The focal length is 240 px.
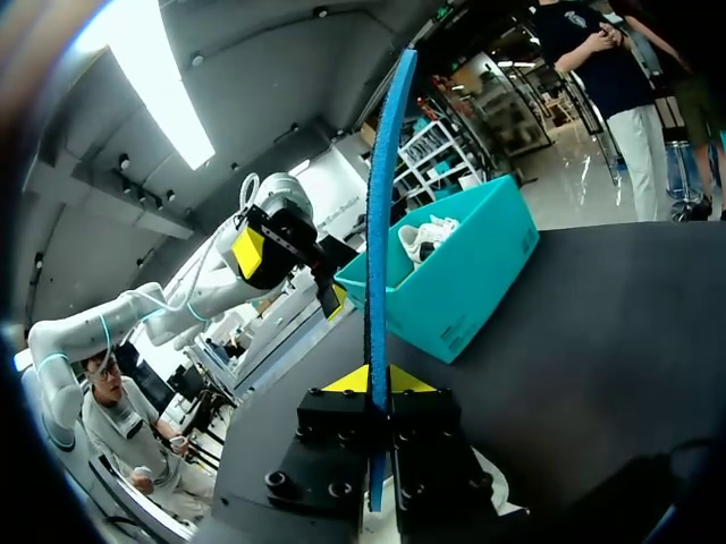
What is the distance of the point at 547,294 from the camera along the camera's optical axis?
0.28 meters

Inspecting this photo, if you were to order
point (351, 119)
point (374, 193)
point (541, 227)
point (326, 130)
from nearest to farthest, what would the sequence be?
point (374, 193) → point (541, 227) → point (351, 119) → point (326, 130)

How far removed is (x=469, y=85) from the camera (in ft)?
10.60

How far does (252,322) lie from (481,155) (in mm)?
4377

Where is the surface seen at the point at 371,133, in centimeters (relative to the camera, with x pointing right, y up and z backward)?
(-18.7, 285.1, -404.0)

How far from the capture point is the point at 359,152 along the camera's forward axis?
4558 millimetres

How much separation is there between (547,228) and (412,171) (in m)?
2.61

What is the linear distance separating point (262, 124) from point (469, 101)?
3323mm

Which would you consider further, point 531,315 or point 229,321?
point 229,321

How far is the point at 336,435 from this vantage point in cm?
6.7

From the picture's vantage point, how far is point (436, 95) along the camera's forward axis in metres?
2.31

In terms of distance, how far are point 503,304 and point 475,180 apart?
10.313 ft

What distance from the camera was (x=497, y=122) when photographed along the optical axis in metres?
3.58

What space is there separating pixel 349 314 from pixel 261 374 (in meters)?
0.68

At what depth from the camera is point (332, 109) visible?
151.26 inches

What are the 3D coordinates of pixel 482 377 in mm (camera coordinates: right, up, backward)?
(122, -119, -251)

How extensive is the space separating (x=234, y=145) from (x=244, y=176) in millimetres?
844

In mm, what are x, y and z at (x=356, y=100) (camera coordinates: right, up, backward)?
(-431, 3168, -3347)

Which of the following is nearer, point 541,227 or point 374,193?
point 374,193

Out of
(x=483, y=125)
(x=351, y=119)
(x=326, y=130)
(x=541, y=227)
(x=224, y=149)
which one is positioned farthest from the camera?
(x=326, y=130)

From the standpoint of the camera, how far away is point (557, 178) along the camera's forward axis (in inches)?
86.09

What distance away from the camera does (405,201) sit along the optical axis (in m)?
3.50
